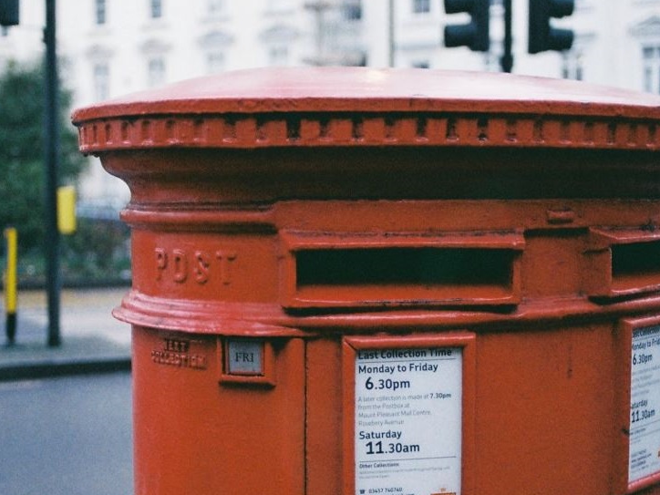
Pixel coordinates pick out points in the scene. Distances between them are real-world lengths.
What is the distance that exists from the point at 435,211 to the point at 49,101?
26.7 feet

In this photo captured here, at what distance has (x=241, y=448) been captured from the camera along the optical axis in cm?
175

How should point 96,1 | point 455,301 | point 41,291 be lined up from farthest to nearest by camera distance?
point 96,1 > point 41,291 > point 455,301

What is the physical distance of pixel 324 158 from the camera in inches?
64.8

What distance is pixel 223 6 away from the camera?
3454 cm

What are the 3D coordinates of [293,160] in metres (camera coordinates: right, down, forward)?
(-0.06, -0.15, 1.66)

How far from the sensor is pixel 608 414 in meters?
1.90

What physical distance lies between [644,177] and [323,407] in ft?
2.59

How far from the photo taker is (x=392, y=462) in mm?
1731

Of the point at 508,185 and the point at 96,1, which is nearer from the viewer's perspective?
the point at 508,185

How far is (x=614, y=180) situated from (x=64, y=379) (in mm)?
7312

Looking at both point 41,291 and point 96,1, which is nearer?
point 41,291

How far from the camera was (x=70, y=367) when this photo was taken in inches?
343

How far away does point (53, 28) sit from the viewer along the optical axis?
9.25 m

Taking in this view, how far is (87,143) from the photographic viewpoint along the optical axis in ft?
6.31

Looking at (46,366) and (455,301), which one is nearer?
(455,301)

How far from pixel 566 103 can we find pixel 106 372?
7.68 meters

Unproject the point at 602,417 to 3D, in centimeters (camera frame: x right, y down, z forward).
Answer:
(53, 33, 189)

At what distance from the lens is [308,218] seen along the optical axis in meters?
1.70

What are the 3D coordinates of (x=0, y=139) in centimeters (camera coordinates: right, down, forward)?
(-786, -259, 2309)

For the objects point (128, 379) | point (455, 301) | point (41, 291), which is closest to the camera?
point (455, 301)

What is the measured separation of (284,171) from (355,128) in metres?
0.16

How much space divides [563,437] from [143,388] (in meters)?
0.82
